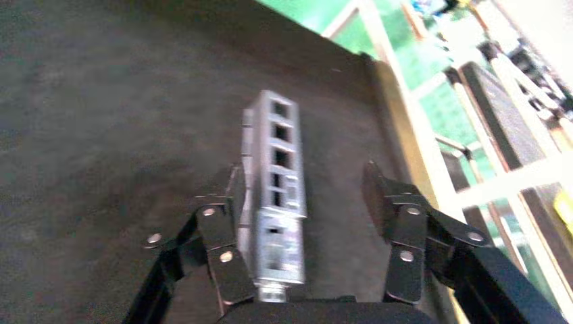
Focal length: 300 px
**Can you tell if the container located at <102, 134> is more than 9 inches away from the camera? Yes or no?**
no

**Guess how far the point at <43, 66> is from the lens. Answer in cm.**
Approximately 14.6 centimetres.

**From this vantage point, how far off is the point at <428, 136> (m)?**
Close to 0.492 metres.

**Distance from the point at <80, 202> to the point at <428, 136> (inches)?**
My estimate is 19.4 inches.

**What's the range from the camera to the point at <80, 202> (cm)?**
13.3 centimetres.

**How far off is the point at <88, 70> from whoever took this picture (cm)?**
Maybe 16.0 centimetres.

